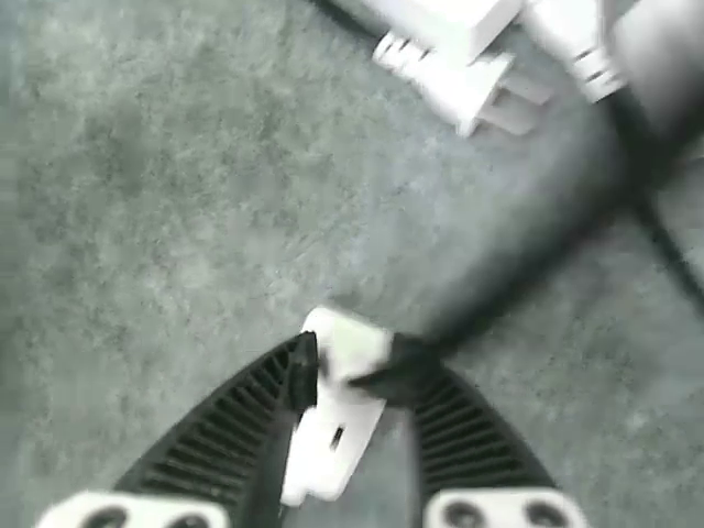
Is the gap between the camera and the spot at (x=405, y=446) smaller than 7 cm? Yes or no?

no

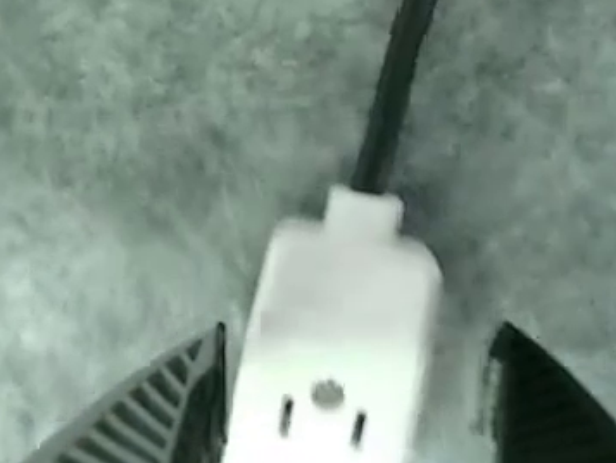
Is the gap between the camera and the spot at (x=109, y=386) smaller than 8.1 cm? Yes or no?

no

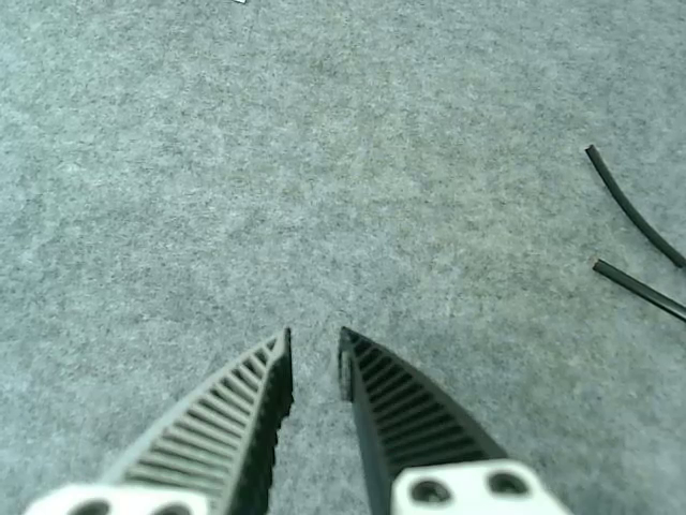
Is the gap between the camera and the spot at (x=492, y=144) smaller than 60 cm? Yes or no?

yes

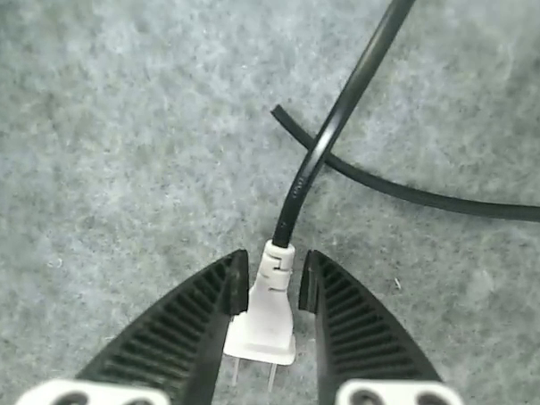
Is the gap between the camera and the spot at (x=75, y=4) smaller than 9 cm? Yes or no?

no

